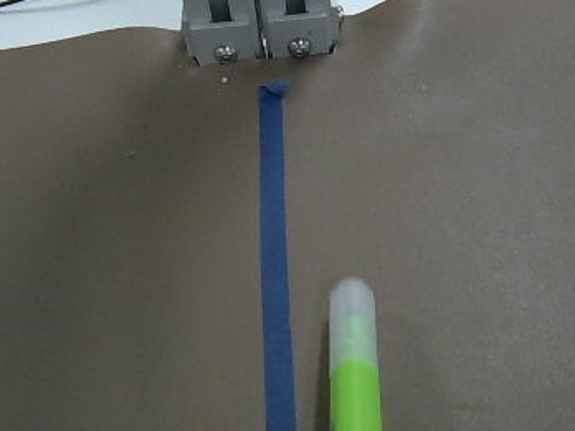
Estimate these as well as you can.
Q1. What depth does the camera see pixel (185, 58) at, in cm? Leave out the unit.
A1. 35.4

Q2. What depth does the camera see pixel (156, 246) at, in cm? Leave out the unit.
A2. 29.9

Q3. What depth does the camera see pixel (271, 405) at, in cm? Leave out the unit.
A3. 25.6

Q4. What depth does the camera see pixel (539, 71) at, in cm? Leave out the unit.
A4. 33.6

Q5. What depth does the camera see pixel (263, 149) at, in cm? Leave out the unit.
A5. 32.3

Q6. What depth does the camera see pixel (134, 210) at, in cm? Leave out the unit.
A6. 31.1

